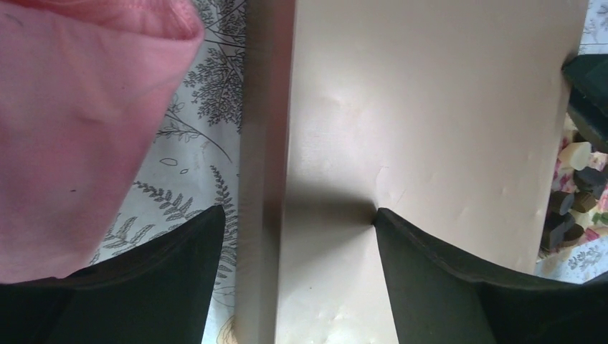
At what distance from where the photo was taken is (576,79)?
0.189 meters

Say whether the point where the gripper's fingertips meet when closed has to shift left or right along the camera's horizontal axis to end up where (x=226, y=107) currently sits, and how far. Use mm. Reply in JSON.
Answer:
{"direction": "left", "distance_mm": 41}

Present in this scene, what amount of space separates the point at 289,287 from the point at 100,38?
0.407ft

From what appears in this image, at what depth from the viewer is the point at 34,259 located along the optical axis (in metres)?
0.100

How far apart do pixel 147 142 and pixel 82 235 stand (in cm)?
4.7

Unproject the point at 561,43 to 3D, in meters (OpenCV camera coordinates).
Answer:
(0.156, -0.081, 0.187)

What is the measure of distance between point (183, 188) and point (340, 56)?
0.108 m

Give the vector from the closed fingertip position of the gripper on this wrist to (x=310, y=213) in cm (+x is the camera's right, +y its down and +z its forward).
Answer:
(0.4, -0.2, -1.5)

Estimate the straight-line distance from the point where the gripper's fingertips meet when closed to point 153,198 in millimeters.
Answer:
81

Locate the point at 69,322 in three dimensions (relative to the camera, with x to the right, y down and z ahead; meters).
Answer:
(-0.042, 0.026, 0.054)

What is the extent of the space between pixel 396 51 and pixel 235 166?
0.105m

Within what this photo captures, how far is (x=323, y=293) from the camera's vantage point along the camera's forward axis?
0.478 feet

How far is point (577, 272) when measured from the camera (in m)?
0.446

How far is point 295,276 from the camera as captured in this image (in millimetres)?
138

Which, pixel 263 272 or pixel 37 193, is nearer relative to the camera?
pixel 37 193

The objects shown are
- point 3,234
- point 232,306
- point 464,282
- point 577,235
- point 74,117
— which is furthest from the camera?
point 577,235

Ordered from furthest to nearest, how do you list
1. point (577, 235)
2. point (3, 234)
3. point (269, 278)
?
point (577, 235) > point (269, 278) > point (3, 234)

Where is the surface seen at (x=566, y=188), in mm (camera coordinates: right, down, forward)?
(309, 15, 361)

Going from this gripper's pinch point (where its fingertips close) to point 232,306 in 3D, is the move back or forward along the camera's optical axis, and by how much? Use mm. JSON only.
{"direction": "forward", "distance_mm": 51}

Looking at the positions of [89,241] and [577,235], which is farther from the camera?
[577,235]

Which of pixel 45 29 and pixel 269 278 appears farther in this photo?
pixel 269 278

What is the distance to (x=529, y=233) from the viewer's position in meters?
0.212

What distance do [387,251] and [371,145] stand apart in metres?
0.047

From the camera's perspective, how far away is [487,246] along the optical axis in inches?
7.63

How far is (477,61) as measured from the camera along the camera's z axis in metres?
0.161

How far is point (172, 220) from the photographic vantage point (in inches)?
6.71
